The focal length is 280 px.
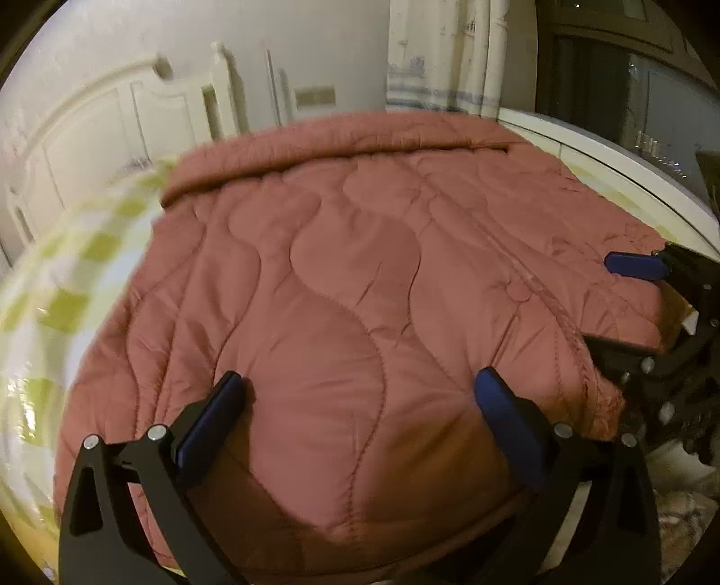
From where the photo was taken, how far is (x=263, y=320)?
13.4 centimetres

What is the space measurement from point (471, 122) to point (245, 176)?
14.05 inches

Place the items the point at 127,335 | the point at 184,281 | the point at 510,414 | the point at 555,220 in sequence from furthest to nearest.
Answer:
the point at 555,220
the point at 184,281
the point at 127,335
the point at 510,414

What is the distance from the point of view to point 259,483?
8.0 centimetres

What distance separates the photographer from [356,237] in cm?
18.0

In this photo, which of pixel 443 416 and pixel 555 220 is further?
pixel 555 220

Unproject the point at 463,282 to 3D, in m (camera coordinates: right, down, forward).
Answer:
(0.055, -0.008, 0.139)

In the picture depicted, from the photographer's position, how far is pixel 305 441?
0.09 meters

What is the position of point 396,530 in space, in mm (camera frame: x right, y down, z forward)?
(12, 78, 69)

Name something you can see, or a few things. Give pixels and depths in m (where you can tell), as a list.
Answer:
- quilted pink coat [342, 288]: 0.145 m
- curtain [441, 54]

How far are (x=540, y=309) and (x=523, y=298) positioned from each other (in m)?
0.01

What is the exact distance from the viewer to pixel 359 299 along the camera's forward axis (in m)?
0.14

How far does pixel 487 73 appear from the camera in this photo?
507 mm

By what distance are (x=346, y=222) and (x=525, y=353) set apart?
0.470 ft

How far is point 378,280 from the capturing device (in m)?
0.15

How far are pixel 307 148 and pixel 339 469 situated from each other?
0.29 meters

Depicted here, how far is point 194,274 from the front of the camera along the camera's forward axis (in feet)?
0.54

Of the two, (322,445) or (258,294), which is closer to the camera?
(322,445)
